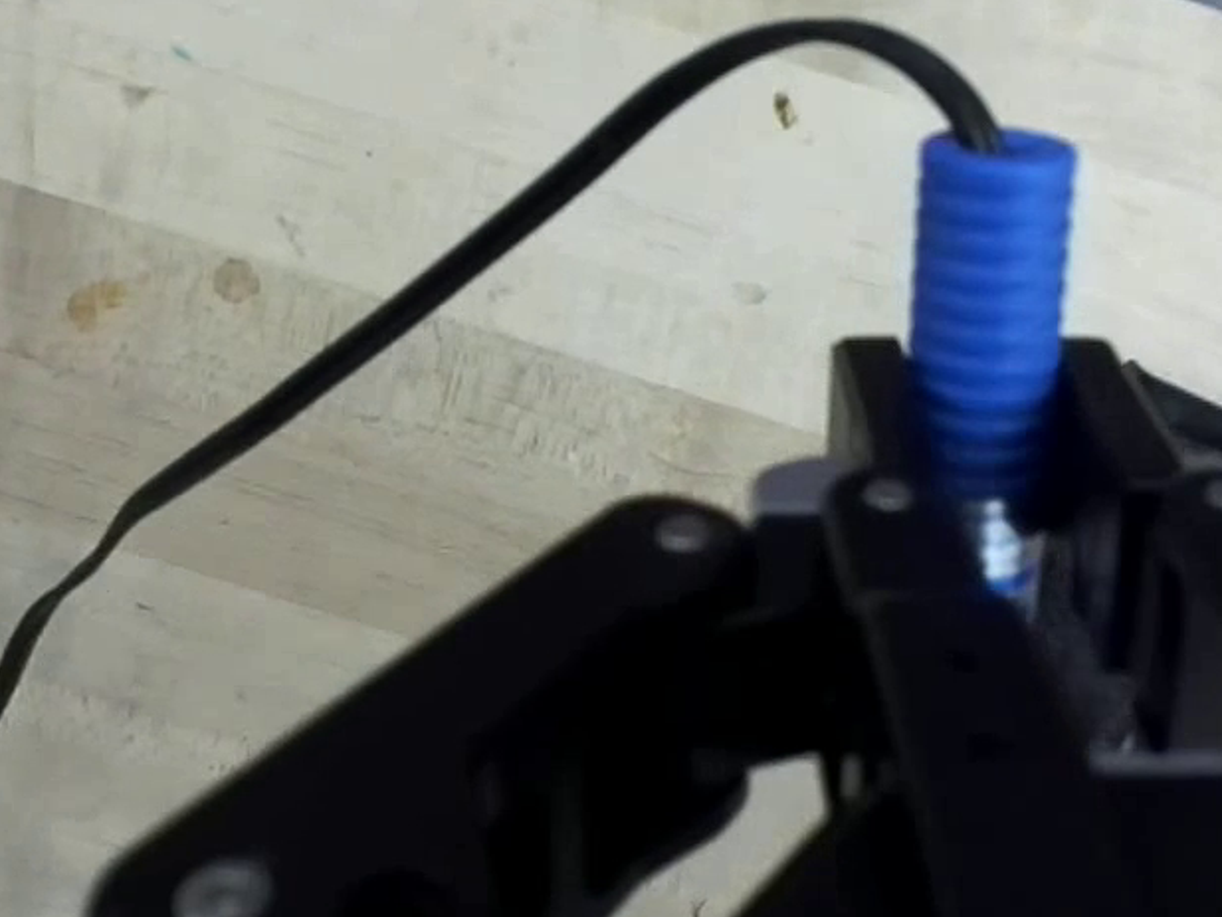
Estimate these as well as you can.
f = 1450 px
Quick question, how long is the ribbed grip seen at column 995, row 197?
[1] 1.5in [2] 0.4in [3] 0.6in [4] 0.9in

[1]

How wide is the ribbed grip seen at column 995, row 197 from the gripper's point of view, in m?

0.016m

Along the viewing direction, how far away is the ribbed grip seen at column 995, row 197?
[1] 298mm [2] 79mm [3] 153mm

[3]

